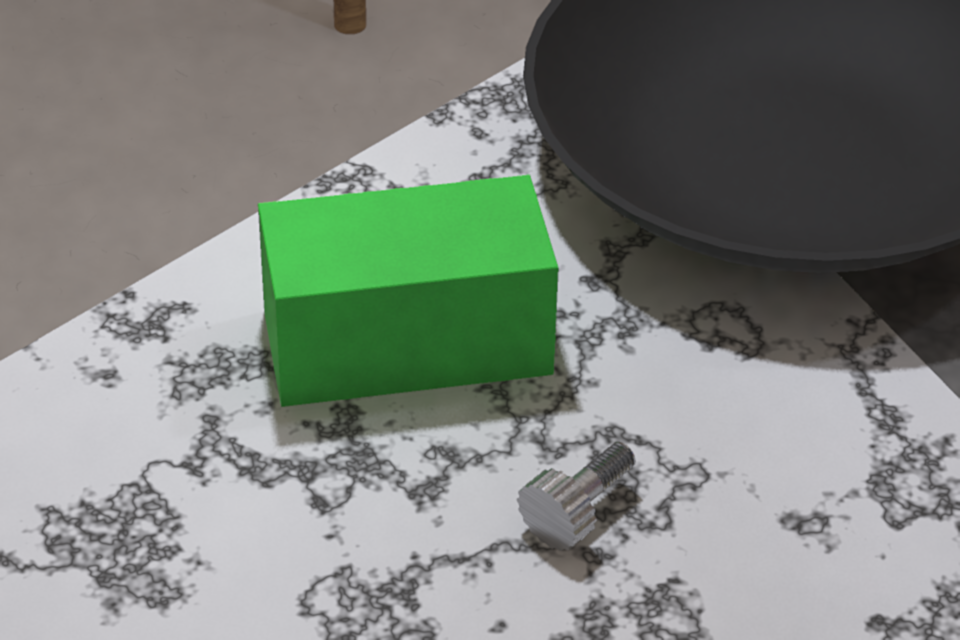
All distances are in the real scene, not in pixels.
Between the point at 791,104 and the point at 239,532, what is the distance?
0.744 feet

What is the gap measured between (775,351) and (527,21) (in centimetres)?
152.5

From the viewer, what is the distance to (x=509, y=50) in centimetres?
215.1

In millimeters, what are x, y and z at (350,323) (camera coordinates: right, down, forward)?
(-33, 1, 646)

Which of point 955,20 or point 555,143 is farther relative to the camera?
point 955,20

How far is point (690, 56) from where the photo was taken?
76.3cm

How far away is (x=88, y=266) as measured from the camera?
6.376ft

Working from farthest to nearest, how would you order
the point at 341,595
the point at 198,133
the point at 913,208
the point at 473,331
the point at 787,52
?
the point at 198,133 > the point at 787,52 > the point at 913,208 > the point at 473,331 > the point at 341,595

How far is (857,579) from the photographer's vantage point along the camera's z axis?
622 mm

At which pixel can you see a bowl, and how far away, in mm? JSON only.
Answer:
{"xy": [760, 123], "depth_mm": 744}

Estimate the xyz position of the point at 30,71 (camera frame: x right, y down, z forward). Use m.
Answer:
(-0.376, -0.208, 2.120)

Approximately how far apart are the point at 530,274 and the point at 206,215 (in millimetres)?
1365

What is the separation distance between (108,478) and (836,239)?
213mm

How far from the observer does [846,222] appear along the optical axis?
28.05 inches

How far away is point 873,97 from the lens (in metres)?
0.75

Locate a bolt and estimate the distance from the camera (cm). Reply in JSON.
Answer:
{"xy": [570, 498], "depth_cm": 61.5}

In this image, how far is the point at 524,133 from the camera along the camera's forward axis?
74.6cm

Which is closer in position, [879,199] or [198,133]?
[879,199]

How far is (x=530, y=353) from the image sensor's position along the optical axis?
0.67 meters
